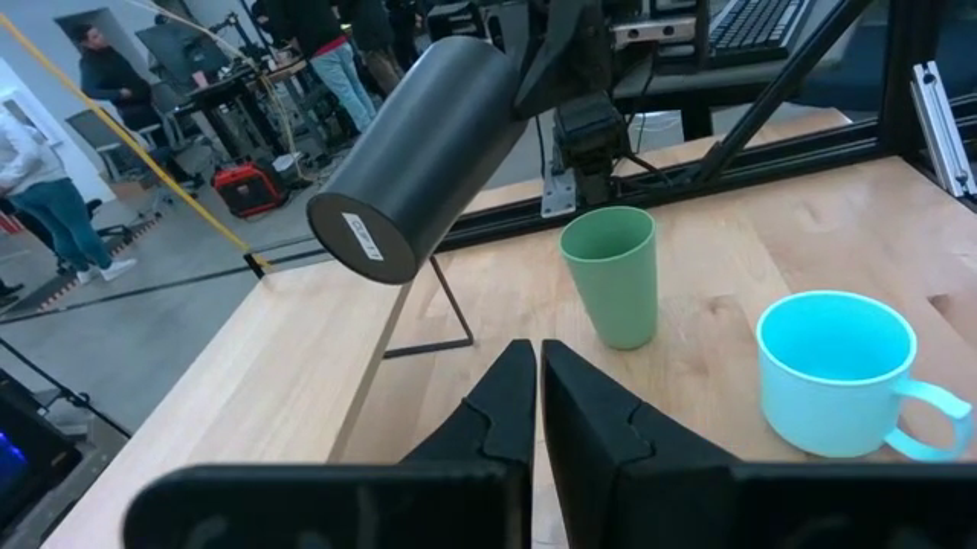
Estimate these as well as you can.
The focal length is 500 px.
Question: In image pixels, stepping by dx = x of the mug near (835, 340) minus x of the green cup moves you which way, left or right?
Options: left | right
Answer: right

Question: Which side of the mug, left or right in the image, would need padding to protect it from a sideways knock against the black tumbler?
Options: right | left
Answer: left

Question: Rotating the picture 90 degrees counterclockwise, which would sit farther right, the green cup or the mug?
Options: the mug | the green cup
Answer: the mug

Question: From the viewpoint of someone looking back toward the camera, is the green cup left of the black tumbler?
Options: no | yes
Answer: yes

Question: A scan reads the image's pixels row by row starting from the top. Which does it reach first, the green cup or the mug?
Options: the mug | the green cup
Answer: the green cup

